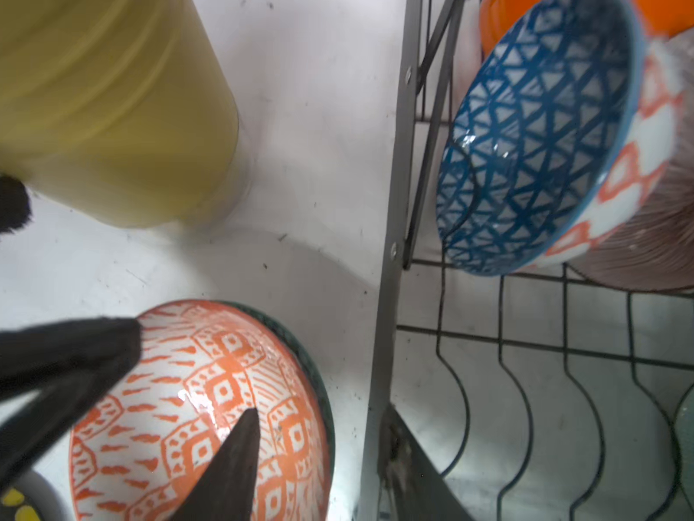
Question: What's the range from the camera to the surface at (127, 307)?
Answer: ~187 millimetres

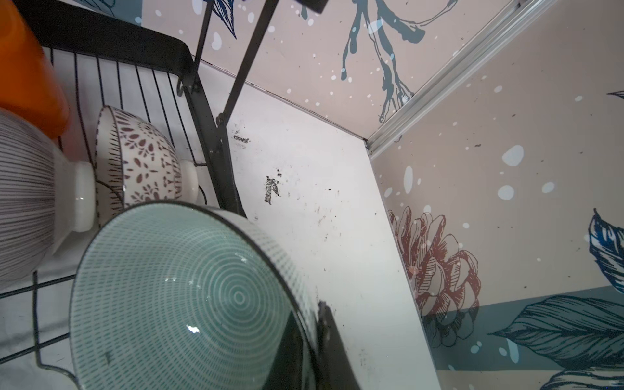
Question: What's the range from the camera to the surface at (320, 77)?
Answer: ~495 millimetres

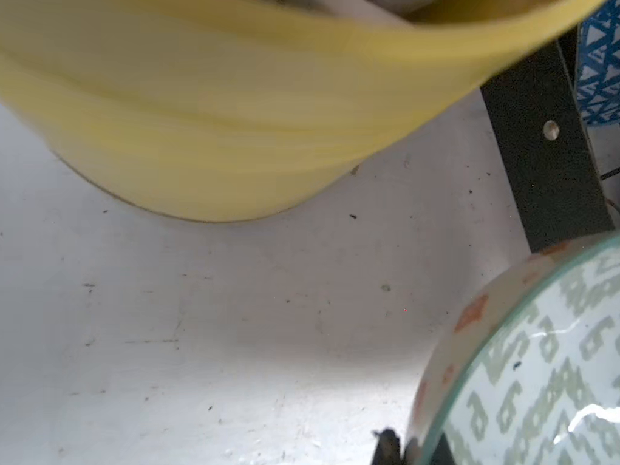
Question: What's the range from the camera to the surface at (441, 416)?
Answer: ~69 millimetres

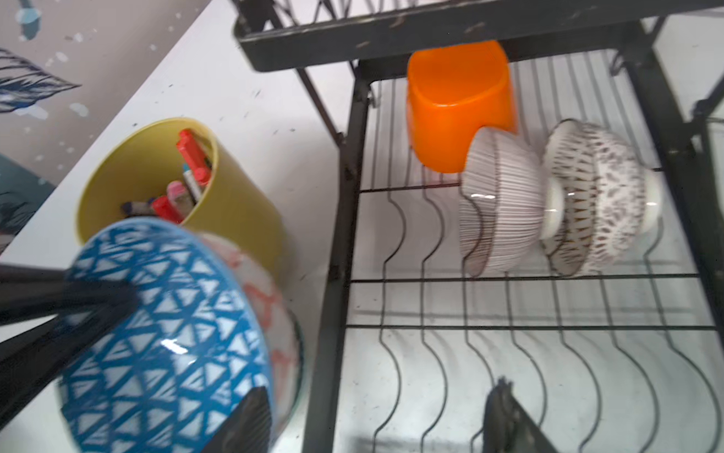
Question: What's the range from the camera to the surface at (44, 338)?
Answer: ~175 millimetres

